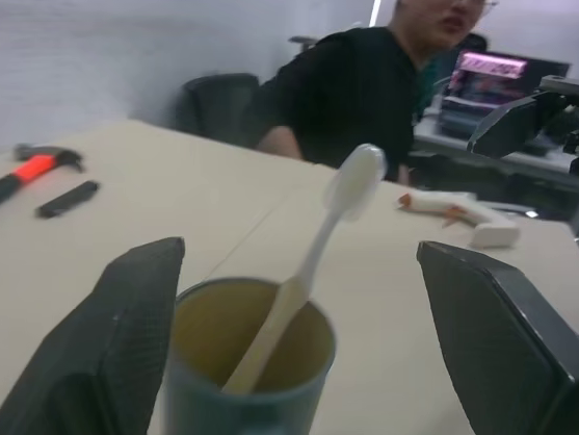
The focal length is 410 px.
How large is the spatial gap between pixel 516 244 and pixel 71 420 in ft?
2.043

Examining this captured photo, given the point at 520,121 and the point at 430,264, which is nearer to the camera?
the point at 430,264

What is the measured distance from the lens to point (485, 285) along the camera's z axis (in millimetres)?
74

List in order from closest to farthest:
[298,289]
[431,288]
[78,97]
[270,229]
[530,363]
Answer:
[530,363]
[431,288]
[298,289]
[270,229]
[78,97]

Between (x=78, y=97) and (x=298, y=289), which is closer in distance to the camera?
(x=298, y=289)

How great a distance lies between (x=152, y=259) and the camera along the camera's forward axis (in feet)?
0.271

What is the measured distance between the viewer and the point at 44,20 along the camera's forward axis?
2.229ft

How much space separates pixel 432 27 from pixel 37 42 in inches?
32.92

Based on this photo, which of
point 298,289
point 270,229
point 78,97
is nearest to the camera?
point 298,289

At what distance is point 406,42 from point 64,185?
0.862 meters

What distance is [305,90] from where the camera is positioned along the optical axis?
0.975m

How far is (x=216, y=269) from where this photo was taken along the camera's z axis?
425 millimetres

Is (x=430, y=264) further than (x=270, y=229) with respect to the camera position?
No

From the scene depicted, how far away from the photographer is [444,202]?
0.629 meters

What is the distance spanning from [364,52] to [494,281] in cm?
98.1

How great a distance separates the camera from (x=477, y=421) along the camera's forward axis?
0.244 ft

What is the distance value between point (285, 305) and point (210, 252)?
0.867 feet

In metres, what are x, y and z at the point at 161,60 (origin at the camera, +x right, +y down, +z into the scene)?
(-0.296, -0.363, 0.943)

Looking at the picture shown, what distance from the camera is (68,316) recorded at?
6.3 cm

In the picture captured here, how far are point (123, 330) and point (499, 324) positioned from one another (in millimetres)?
62

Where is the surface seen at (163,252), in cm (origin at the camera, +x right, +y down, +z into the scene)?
(-2.7, 0.8, 8.8)

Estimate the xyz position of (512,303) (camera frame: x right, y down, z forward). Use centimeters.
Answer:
(3.7, 1.4, 6.9)

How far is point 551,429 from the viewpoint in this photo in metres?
0.061
